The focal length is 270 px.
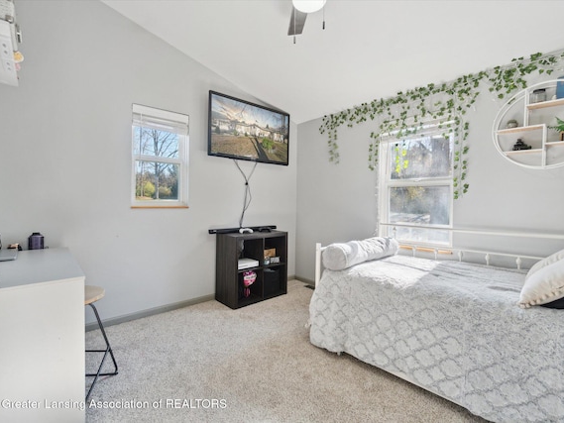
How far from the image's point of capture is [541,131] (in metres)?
1.98

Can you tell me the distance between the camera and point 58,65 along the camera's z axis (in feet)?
7.30

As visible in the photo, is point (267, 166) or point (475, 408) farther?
point (267, 166)

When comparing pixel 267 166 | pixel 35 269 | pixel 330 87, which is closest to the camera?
pixel 35 269

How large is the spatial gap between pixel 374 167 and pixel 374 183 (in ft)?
0.58

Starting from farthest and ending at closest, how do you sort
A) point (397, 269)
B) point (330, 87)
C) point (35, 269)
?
point (330, 87), point (397, 269), point (35, 269)

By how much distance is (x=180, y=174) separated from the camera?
2.95 meters

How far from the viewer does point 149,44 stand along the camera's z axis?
104 inches

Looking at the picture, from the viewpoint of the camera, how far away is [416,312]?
1626mm

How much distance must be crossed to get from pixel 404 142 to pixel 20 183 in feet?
11.2

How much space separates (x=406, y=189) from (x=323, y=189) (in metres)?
1.06

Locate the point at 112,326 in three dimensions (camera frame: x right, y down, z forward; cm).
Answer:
(-151, 103, 245)

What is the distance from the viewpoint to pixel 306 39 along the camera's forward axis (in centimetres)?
230

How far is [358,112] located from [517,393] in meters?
2.77

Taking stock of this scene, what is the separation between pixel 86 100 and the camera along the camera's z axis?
7.70ft

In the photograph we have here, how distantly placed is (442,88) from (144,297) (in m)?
3.43

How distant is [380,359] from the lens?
1.77 metres

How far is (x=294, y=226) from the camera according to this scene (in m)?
3.95

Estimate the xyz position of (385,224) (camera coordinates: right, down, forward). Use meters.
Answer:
(1.11, 0.14, 2.88)

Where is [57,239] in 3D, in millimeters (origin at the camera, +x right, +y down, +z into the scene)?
(-1825, 227, 2249)

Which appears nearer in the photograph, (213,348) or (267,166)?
(213,348)

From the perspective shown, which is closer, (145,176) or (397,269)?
(397,269)

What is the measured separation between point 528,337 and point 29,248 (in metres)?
3.18
